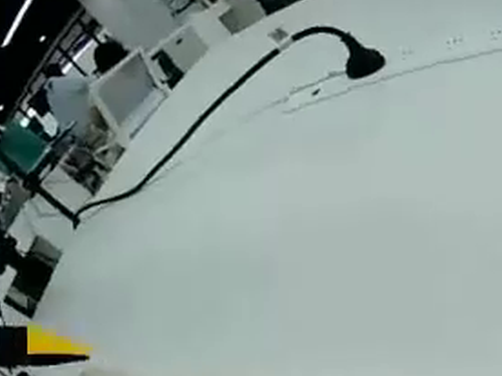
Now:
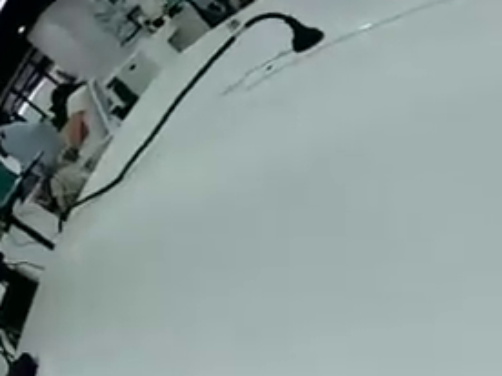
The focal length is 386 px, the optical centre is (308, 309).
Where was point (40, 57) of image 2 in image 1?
[89, 18]
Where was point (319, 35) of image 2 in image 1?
[378, 59]
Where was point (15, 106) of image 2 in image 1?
[60, 63]
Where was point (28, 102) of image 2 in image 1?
[72, 62]
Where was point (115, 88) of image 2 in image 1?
[160, 60]
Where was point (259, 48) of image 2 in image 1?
[307, 64]
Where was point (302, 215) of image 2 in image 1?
[333, 330]
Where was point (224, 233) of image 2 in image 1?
[240, 317]
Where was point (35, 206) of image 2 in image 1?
[63, 174]
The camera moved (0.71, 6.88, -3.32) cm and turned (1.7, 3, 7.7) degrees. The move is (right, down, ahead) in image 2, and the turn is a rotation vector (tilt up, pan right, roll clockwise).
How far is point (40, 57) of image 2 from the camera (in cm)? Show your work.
Match in image 1: (89, 18)
Lens distortion: too large to triangulate
Estimated depth ≈ 384.9 cm
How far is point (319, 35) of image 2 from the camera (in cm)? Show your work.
Match in image 1: (378, 59)
Lens distortion: too large to triangulate
Estimated depth ≈ 33.2 cm
